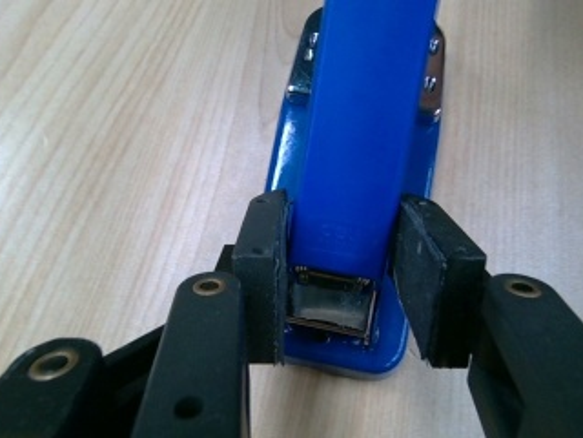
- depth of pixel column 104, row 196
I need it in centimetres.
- Roughly 14.2 cm.
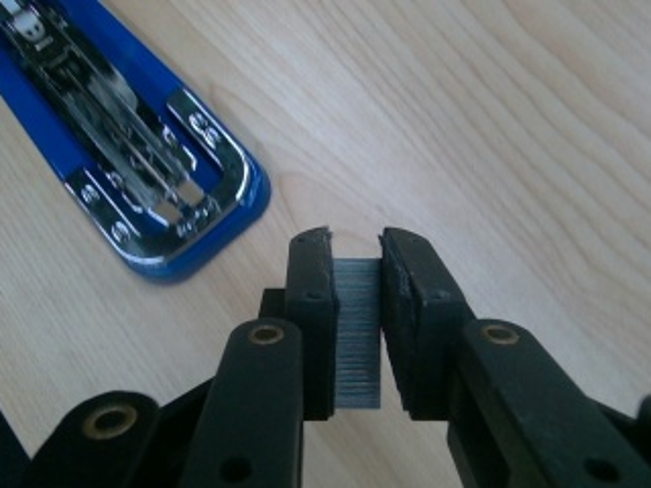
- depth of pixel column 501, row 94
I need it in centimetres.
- Roughly 16.9 cm.
